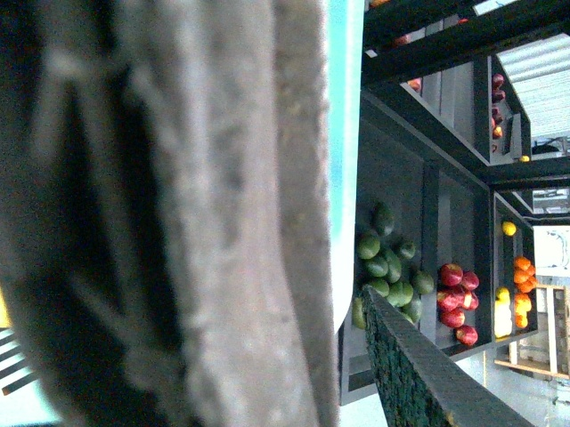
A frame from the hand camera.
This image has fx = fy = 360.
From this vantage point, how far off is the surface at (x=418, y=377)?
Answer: roughly 2.7 inches
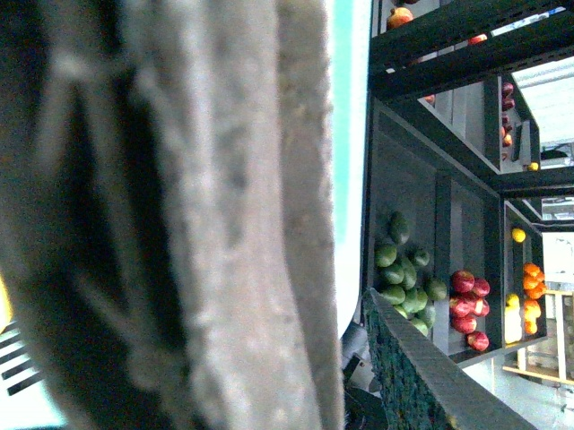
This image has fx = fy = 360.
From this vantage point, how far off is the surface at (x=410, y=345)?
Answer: roughly 3.1 inches
